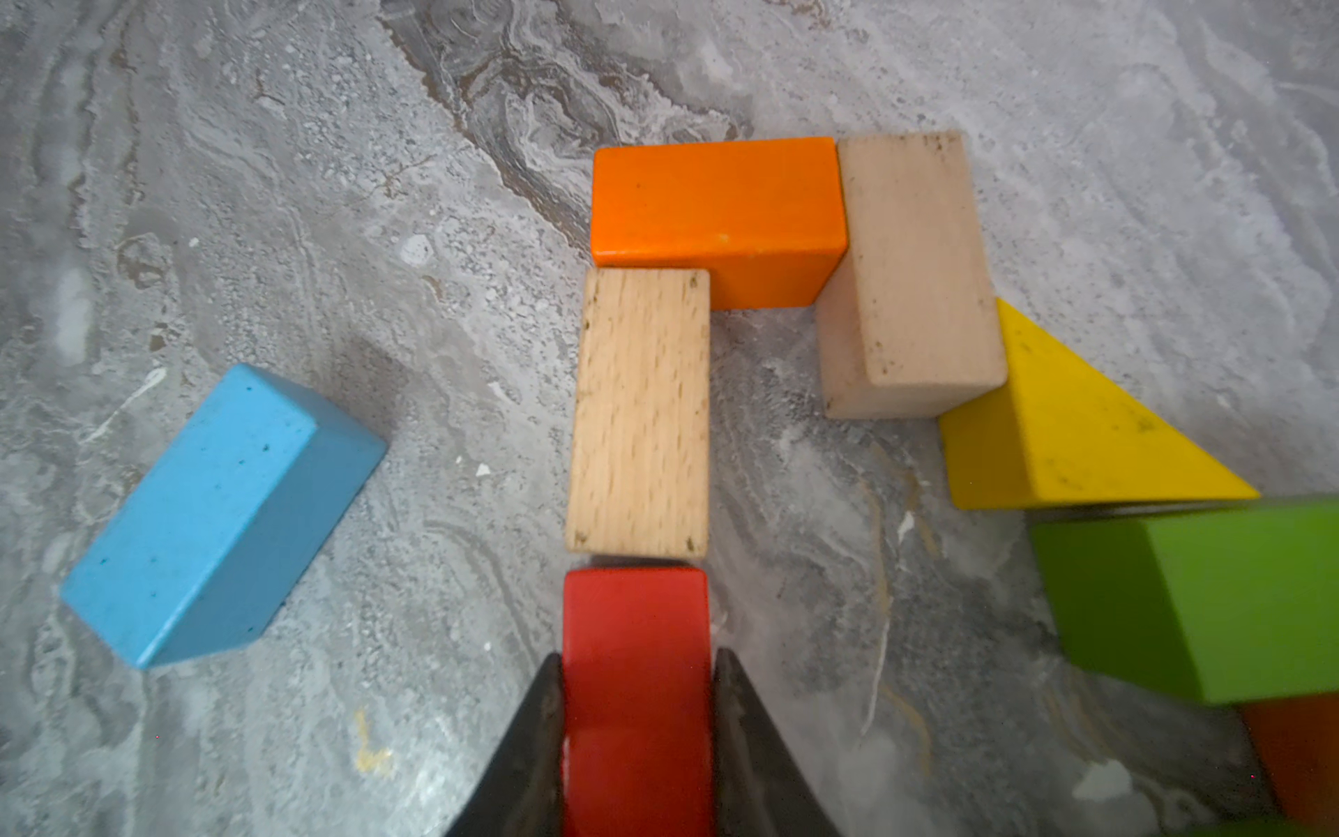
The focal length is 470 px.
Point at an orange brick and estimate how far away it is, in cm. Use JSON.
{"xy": [736, 210], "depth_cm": 10.9}
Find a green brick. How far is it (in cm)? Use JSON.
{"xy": [1192, 600], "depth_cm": 8.3}
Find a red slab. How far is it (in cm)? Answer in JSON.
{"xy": [634, 614], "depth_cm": 8.9}
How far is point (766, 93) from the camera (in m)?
0.15
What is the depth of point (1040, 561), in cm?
11.2
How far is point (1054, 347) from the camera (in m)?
0.10
